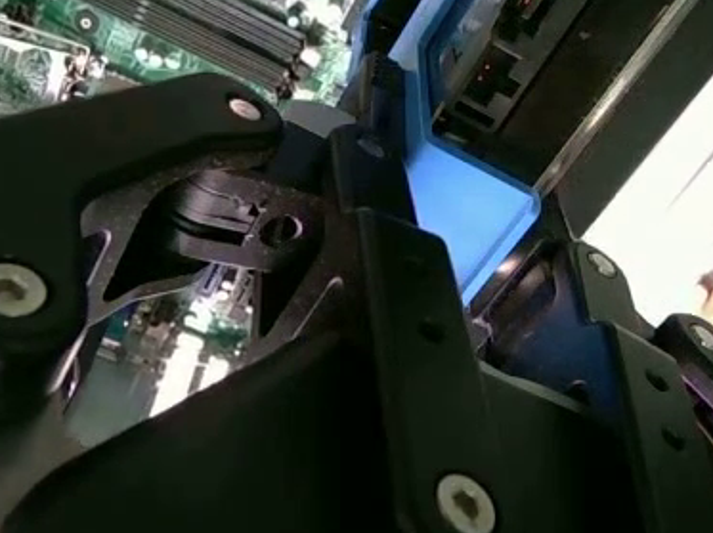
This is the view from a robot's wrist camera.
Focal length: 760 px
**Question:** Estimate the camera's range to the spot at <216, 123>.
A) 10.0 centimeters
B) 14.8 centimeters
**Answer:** A)

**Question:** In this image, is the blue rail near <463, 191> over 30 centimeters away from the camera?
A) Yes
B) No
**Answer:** B)

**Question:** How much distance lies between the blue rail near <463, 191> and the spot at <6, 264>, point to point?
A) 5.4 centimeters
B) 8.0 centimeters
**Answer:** B)

